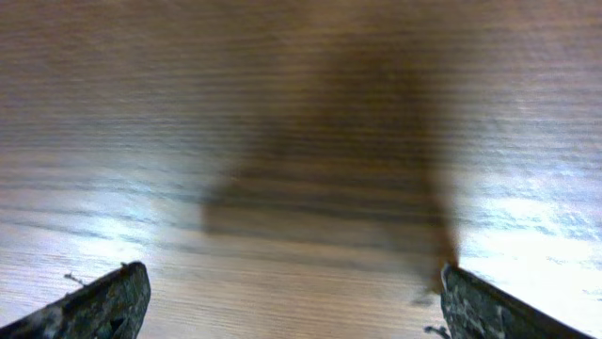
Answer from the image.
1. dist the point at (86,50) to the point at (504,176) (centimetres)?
That's roughly 12.2 cm.
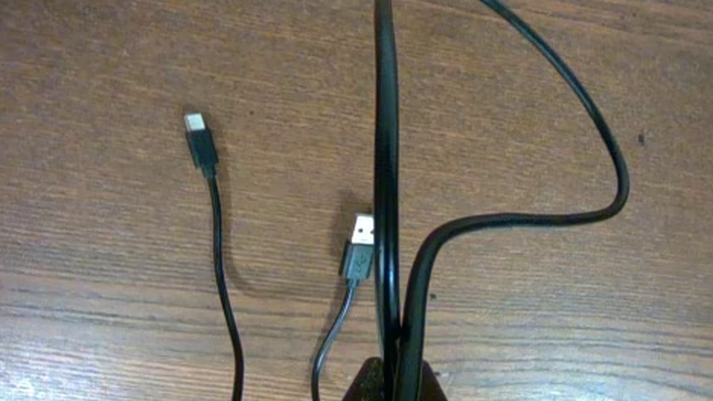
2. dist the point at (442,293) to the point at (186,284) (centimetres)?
That's roughly 11.7 cm.
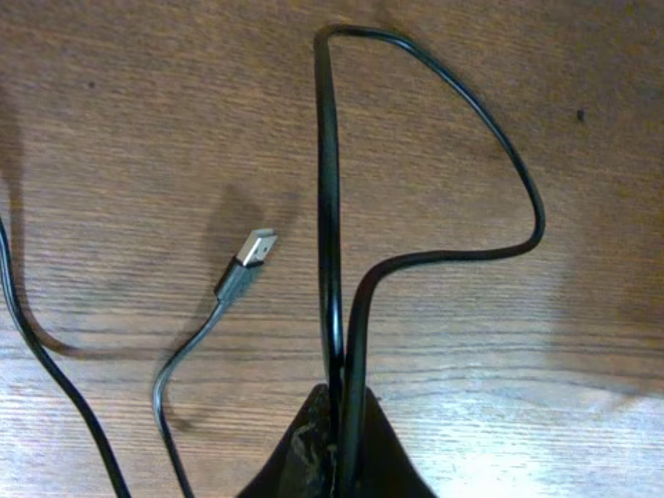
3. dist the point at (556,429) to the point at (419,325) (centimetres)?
That's roughly 9.0 cm.
